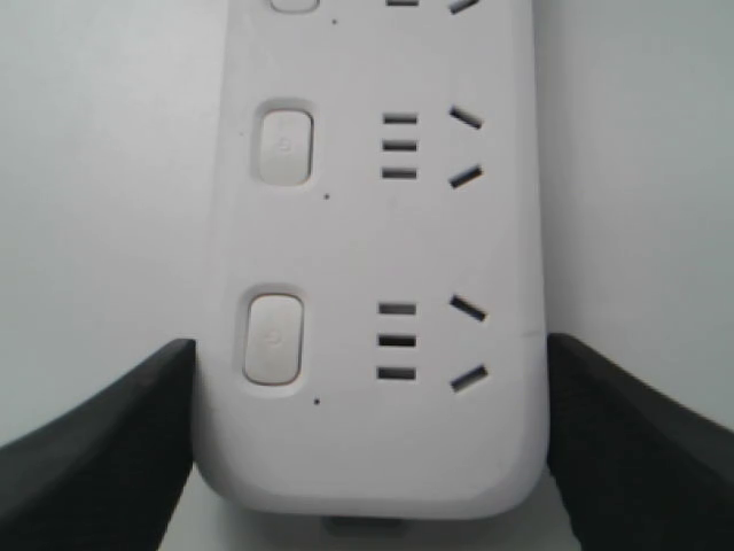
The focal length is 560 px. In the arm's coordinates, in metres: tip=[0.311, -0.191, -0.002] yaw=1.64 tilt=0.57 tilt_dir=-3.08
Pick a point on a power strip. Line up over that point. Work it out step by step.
Power strip: at (371, 385)
Where the gripper would land: (372, 400)
Offset right in the picture ≈ -0.001 m
Offset up in the picture ≈ 0.004 m
Picture right, in the arm's axes = (cos(yaw), sin(yaw)) = (cos(1.64), sin(1.64)) = (-0.069, 0.998)
Picture up, in the arm's axes = (-sin(yaw), cos(yaw)) = (-0.998, -0.069)
Move = offset right * picture right + offset up * picture up = -0.001 * (-0.069, 0.998) + 0.004 * (-0.998, -0.069) = (-0.004, -0.001) m
Target = tip + move = (0.311, -0.191) + (-0.004, -0.001) = (0.307, -0.192) m
Length of the move = sqrt((-0.004)^2 + (-0.001)^2) = 0.004 m
Already lined up (within 0.02 m)? 0.004 < 0.02, so yes
